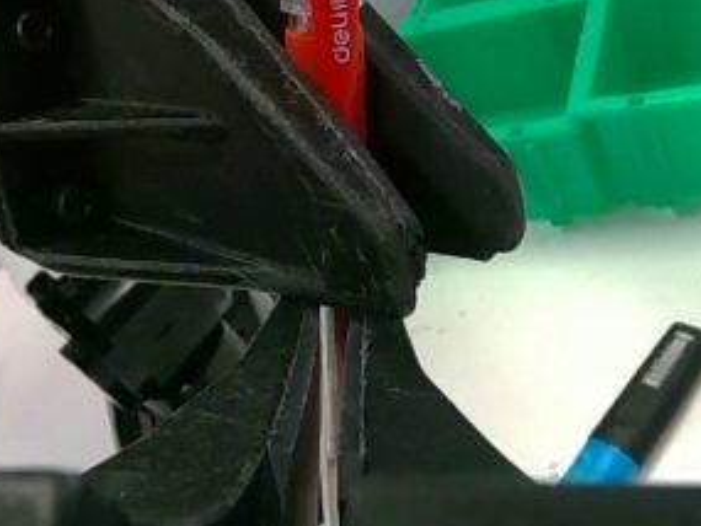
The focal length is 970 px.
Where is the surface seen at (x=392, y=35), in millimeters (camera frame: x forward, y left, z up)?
(135, -6, 32)

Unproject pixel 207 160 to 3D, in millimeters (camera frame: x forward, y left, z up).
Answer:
(138, 20, 15)

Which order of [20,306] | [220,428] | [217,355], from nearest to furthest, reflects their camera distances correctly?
[220,428] → [217,355] → [20,306]

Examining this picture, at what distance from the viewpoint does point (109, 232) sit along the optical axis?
6.33 inches

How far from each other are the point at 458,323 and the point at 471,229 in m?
0.413

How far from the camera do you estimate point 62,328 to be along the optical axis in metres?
0.458

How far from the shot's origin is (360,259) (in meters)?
0.121

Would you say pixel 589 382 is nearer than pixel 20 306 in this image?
Yes

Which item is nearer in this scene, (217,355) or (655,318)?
(655,318)

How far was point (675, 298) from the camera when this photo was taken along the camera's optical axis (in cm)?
47.9

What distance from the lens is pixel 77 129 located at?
0.487 ft

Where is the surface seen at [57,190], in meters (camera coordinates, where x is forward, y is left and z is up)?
(0.162, 0.049, 0.012)

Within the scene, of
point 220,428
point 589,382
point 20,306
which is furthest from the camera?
point 20,306

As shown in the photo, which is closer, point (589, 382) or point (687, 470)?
point (687, 470)

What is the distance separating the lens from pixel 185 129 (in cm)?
13.6

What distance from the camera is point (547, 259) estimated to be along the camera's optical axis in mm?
536

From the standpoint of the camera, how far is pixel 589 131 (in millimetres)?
482

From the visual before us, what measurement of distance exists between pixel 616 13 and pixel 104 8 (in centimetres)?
43.9

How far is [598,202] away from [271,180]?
1.394ft

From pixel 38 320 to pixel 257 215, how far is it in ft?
2.101

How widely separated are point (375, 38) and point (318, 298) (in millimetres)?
37

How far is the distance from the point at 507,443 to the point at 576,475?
0.053 metres

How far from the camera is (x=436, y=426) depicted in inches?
3.56
